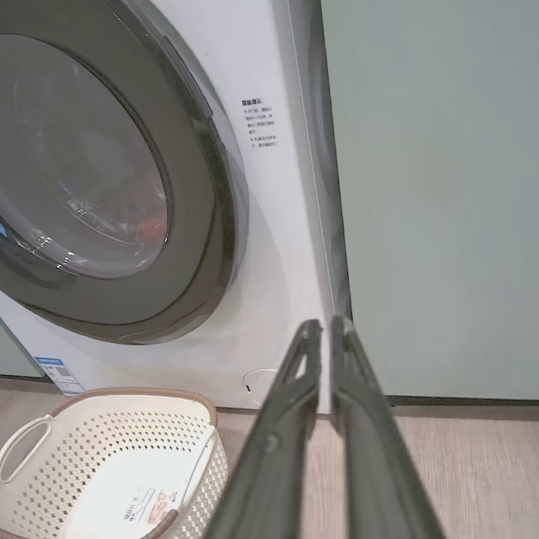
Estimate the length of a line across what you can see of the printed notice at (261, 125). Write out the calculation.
Real size ≈ 4.8 cm
Edges: (256, 98), (265, 147)
Size in the image = √((265 - 256)² + (147 - 98)²) = 50 px
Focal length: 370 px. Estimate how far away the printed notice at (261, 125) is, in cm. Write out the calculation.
Distance from the camera = focal length · real size / size in the image = 370 · 4.8 / 50 = 35.5 cm
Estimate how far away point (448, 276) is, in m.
0.453
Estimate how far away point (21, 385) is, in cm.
87.7
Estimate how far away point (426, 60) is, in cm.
32.6
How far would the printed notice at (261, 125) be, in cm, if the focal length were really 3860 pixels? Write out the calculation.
Distance from the camera = focal length · real size / size in the image = 3860 · 4.8 / 50 = 370.6 cm
